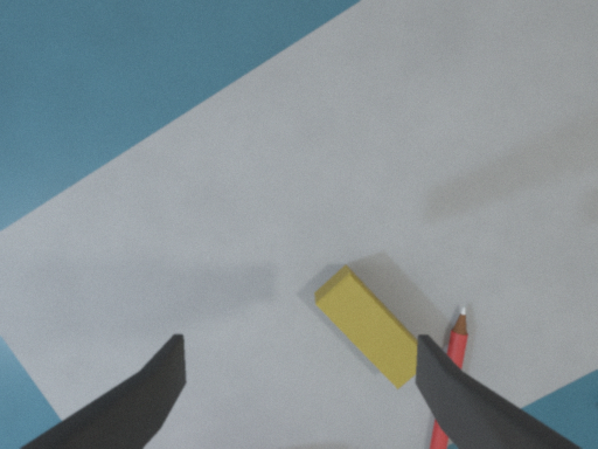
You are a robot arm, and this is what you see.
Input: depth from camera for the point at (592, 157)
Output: The camera is 9.7 inches from the point at (592, 157).
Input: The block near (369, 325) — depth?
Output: Roughly 9.3 inches from the viewpoint.
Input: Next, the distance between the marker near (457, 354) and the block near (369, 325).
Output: Roughly 3.1 inches in a straight line.
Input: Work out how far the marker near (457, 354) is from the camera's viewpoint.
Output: Approximately 10.0 inches.
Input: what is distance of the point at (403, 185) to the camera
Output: Roughly 9.9 inches from the viewpoint.
